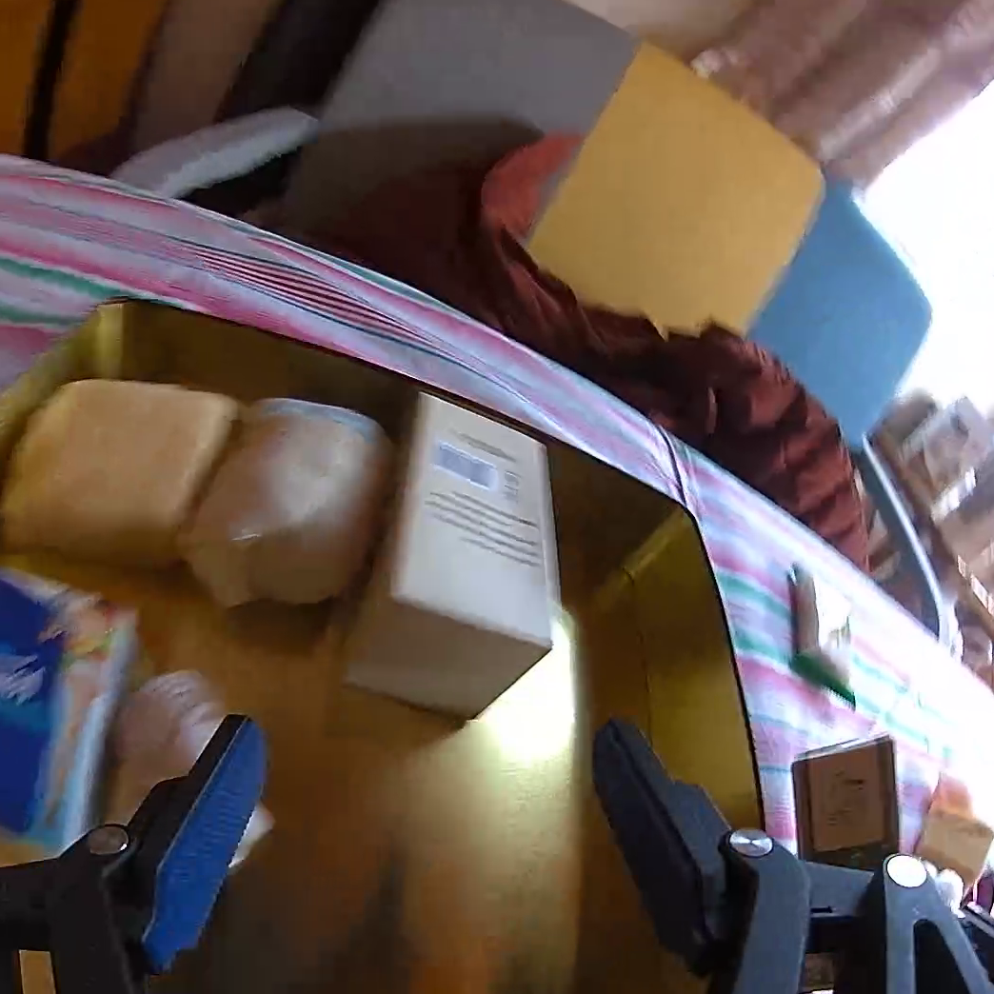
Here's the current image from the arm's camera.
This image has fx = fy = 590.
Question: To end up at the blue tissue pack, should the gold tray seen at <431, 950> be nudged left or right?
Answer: left

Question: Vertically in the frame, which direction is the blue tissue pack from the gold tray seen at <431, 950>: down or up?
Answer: up

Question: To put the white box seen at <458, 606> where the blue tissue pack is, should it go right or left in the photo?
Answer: left

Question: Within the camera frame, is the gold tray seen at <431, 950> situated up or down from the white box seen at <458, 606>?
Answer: down

